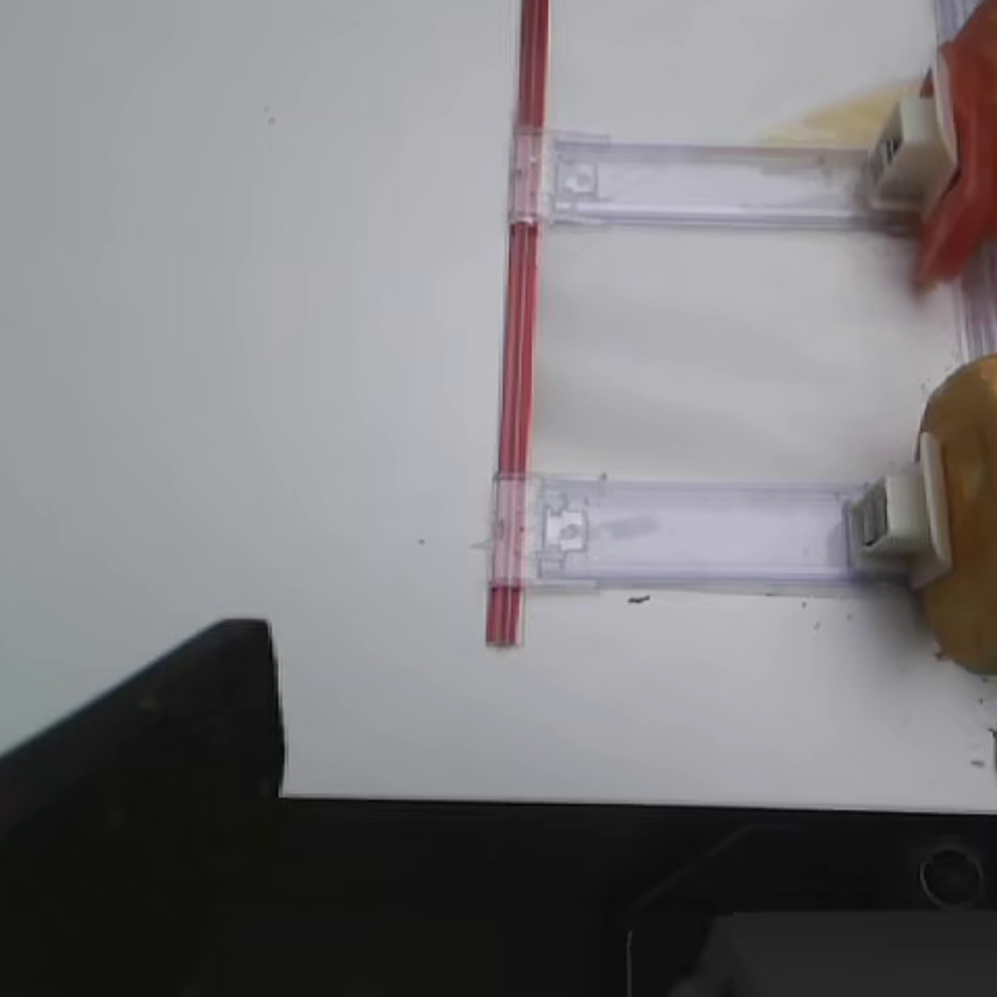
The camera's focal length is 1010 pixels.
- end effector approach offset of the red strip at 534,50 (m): 0.326
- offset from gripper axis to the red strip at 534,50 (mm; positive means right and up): (-37, 70)
